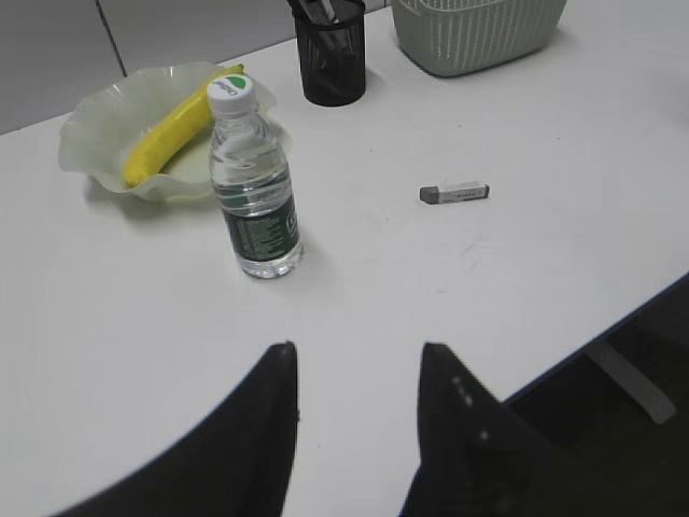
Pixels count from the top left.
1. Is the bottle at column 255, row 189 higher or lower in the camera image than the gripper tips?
Higher
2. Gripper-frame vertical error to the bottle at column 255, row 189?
Down 2.8 cm
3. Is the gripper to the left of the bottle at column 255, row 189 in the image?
No
